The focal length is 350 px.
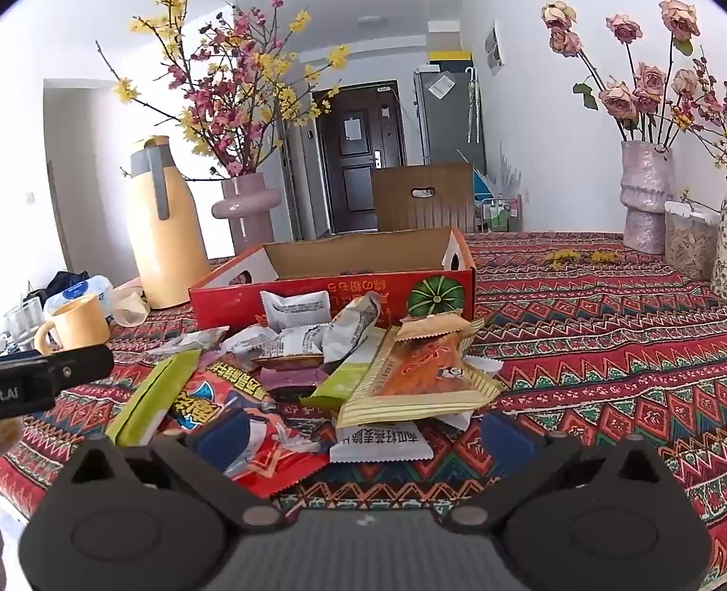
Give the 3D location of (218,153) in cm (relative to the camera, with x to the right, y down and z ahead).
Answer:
(-27.6, -27.7, 60.3)

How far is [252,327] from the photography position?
353 mm

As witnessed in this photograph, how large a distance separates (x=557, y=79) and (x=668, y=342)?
1394 millimetres

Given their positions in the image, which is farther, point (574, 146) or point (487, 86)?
point (487, 86)

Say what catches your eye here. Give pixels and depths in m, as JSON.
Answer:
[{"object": "orange packet", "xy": [423, 370], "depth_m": 0.215}]

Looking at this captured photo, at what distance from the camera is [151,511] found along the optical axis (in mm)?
46

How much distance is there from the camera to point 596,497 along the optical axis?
0.048 m

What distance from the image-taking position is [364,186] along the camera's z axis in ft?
15.671

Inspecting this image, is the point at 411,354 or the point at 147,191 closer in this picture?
the point at 411,354

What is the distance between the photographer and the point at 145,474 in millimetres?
66

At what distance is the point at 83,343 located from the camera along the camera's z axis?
1.389ft

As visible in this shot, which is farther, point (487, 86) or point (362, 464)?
point (487, 86)

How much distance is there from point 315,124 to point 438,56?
84.21 inches

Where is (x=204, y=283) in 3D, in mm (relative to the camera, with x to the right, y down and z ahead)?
(-200, -19, 417)

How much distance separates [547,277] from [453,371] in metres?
0.365

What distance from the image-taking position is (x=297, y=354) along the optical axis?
10.74 inches

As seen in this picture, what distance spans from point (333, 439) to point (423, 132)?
10.435ft

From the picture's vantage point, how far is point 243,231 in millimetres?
677
